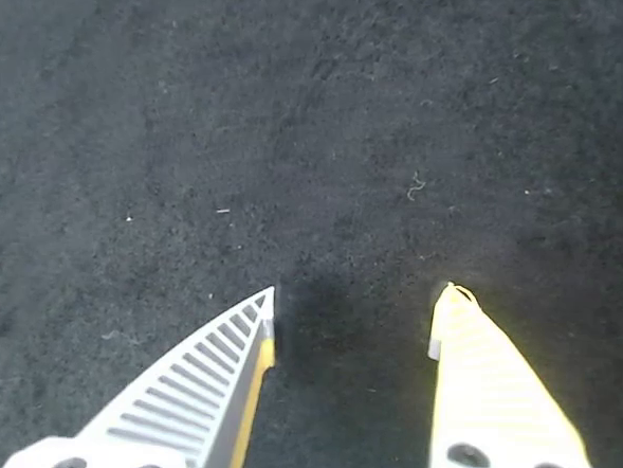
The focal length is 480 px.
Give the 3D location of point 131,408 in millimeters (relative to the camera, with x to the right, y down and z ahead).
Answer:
(-31, 30, 84)

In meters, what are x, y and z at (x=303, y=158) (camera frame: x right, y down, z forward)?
(-0.002, -0.022, 0.137)

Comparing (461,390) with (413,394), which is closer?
(461,390)

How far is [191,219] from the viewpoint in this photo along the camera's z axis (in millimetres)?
142

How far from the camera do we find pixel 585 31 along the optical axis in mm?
129

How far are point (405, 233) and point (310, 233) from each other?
2.7cm

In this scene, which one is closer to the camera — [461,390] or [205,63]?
[461,390]

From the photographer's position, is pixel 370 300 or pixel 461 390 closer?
pixel 461 390

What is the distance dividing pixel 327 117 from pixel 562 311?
0.084 metres

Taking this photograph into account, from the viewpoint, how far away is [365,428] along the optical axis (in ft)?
0.467

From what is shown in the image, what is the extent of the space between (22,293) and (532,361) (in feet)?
0.500

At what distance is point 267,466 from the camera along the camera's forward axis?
0.146 meters

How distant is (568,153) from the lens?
0.432ft

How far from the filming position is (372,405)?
14.2 centimetres

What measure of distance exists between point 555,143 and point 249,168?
8.5 centimetres

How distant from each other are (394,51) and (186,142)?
6.4 cm

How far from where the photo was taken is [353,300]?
0.140 m

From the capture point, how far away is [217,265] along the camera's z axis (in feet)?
0.467

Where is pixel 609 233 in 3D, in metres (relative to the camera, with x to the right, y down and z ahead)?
(0.081, 0.000, 0.133)

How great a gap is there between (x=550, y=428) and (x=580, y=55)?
3.85 inches

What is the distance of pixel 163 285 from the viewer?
14.4 centimetres
